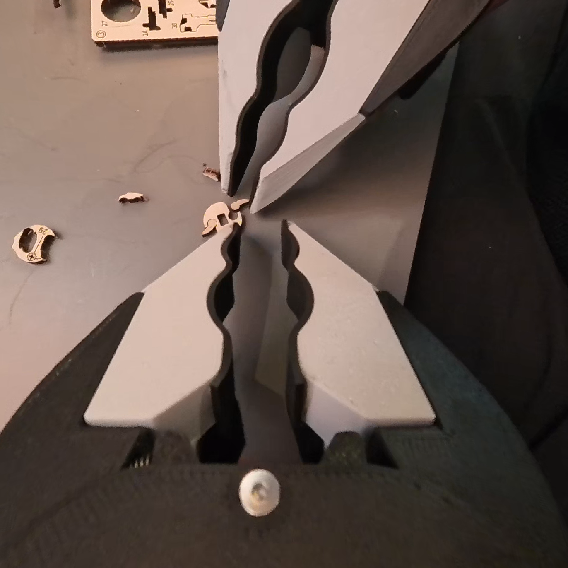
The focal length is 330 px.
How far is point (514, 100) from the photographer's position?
19.2cm

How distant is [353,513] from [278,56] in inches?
5.68

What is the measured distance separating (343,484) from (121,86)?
20.3 centimetres

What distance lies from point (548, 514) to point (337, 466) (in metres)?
0.032

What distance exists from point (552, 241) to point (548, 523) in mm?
159

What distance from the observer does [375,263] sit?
16.4cm

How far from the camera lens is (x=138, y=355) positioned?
0.245 feet

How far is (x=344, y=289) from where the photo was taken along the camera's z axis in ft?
0.319

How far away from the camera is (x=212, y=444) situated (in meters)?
0.140

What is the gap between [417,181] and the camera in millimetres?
175

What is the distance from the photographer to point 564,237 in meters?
0.166

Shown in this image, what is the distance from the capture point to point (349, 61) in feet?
0.351

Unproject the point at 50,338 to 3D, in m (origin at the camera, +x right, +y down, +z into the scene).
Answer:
(-0.102, 0.023, 0.140)

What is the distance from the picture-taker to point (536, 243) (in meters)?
0.175

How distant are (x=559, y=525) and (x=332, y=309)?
2.11 inches

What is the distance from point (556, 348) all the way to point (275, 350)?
0.130 m

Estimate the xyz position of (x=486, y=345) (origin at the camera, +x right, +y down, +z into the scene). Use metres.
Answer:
(0.096, 0.028, 0.169)

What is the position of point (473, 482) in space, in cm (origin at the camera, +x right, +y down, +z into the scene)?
(3.0, 3.2, 5.8)
